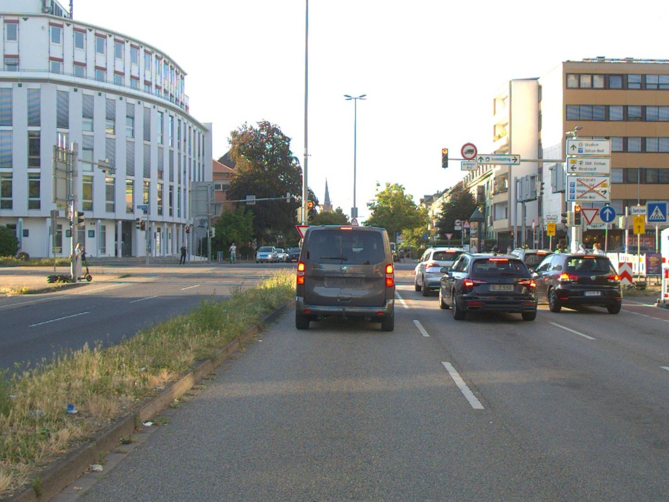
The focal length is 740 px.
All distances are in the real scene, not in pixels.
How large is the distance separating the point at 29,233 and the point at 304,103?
46.4 meters

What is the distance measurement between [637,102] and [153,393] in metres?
70.7

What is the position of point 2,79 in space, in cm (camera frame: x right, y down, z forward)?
(-2957, -1454, 6718)

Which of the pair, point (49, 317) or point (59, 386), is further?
point (49, 317)

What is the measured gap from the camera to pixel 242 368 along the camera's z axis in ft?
31.2

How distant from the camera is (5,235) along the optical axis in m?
65.6

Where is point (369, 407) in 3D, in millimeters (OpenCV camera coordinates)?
(345, 1449, 7217)

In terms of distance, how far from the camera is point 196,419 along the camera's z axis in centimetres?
650

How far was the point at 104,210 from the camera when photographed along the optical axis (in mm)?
72069

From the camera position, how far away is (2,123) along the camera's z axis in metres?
67.9

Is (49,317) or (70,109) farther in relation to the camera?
(70,109)

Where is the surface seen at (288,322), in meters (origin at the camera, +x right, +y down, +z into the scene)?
(-0.94, 1.39, 15.22)

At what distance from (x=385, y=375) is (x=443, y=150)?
24297 mm

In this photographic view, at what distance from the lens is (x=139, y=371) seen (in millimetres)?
7910

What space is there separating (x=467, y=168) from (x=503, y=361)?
2308cm

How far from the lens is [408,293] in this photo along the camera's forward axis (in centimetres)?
2562

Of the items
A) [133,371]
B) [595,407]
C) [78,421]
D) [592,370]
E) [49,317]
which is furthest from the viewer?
[49,317]

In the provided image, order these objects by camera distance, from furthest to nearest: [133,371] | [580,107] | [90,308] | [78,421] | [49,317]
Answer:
[580,107] > [90,308] > [49,317] > [133,371] > [78,421]

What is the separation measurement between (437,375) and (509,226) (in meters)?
69.9

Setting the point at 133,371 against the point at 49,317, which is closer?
the point at 133,371

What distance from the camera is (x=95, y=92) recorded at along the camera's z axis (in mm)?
71200

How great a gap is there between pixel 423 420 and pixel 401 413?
1.42 feet

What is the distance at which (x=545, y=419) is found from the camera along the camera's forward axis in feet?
22.4
